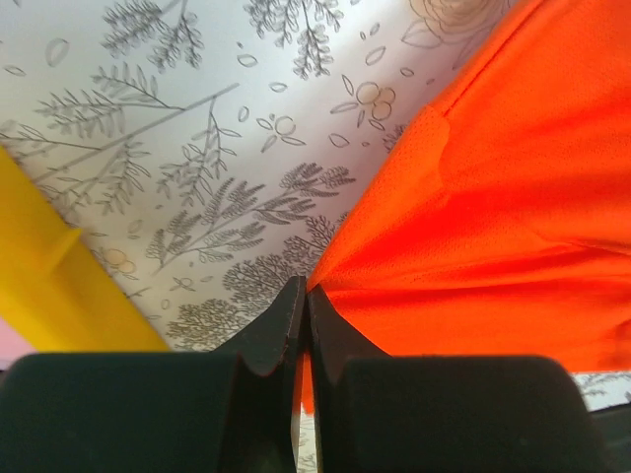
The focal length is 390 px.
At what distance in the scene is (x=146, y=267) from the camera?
0.195 meters

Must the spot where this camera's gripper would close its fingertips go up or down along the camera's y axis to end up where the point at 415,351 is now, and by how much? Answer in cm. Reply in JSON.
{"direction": "down", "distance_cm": 4.1}

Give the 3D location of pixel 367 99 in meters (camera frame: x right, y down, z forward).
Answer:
(0.025, -0.058, 0.159)

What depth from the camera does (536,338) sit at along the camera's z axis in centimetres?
20.9

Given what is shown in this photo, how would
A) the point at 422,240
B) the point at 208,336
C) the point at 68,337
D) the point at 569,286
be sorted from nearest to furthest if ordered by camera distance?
the point at 68,337, the point at 422,240, the point at 569,286, the point at 208,336

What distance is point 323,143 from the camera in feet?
0.551

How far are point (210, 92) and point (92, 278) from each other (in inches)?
3.87

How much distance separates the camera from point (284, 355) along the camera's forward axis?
0.076 meters

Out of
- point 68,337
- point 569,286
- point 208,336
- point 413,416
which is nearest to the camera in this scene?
point 413,416

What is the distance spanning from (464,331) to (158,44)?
19.1 cm

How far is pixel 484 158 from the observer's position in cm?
16.4

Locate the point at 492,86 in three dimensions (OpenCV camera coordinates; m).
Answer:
(0.070, -0.059, 0.146)

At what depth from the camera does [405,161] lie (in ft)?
0.460

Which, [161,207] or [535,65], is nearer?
[535,65]

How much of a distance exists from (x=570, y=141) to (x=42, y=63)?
0.213 m

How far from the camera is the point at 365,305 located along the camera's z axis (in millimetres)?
178

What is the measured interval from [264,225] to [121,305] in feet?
0.268

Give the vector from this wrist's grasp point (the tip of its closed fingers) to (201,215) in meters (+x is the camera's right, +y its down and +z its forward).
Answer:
(-0.049, -0.030, 0.032)

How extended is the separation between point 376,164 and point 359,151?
1.0 cm

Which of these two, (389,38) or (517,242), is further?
(517,242)

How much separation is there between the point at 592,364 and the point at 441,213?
14.5 centimetres

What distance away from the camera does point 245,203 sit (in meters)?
0.181

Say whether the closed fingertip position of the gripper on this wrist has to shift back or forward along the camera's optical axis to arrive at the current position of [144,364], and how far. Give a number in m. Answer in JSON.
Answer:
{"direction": "back", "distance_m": 0.116}

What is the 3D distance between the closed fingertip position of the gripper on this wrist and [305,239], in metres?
0.049

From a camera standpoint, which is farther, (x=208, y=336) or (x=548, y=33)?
(x=208, y=336)

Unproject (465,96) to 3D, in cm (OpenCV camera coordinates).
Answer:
(5.9, -5.4, 14.3)

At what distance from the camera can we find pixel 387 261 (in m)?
0.162
